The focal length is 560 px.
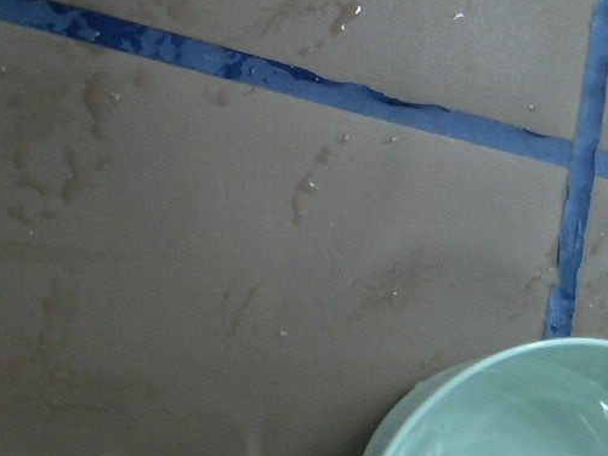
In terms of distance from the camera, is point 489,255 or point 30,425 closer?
point 30,425

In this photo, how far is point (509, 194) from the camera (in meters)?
0.192

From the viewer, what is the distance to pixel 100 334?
0.168 m

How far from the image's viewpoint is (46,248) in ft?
0.552

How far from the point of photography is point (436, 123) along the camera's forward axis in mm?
191

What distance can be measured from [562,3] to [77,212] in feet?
0.590

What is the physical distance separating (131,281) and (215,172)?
1.65 inches

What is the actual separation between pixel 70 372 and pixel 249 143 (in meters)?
0.087

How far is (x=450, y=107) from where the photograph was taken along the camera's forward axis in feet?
0.630

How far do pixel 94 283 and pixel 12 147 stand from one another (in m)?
0.047

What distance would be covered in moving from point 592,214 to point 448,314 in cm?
6.4

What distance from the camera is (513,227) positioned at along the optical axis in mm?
191

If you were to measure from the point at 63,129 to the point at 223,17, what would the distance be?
0.061 metres

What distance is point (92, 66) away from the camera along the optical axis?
0.577ft

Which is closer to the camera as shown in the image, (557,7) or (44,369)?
(44,369)

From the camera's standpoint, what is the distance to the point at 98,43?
177 millimetres

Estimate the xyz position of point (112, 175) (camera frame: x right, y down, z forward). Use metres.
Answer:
(-0.058, -0.016, 0.173)

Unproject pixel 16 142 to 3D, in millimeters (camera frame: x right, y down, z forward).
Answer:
(-85, -25, 170)

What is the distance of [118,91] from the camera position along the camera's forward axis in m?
0.176

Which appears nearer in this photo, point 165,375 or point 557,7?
point 165,375

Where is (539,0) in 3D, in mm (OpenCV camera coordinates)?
(83, -81, 201)
